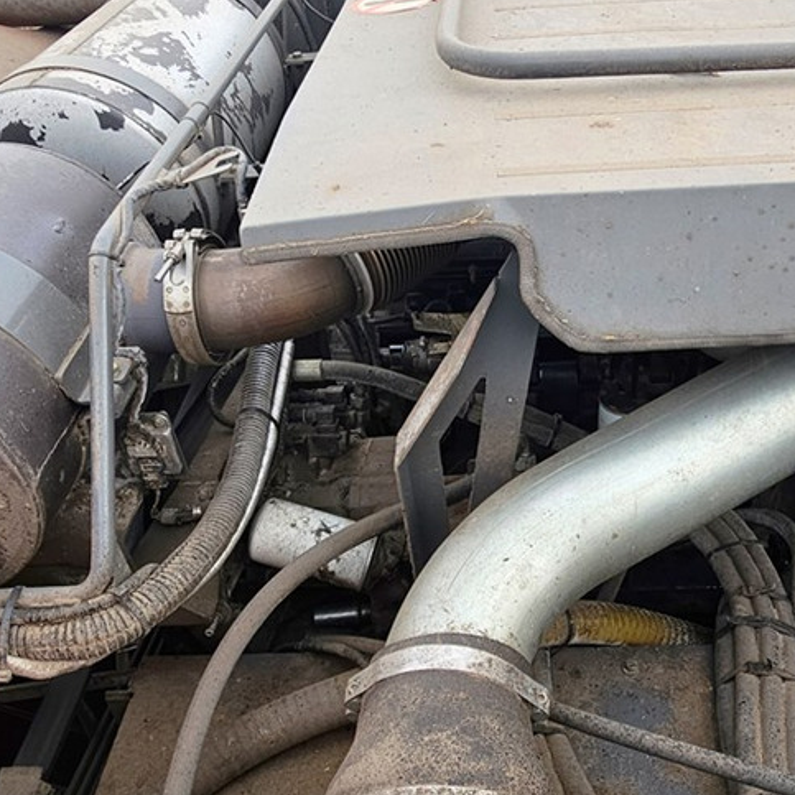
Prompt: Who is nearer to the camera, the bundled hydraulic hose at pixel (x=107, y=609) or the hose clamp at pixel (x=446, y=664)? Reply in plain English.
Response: Should be the hose clamp.

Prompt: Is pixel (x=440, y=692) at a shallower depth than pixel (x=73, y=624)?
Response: yes

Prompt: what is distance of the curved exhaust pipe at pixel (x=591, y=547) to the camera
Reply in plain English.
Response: About 110.8 cm.

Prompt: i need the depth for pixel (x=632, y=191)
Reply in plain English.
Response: Roughly 96.0 cm from the viewpoint.

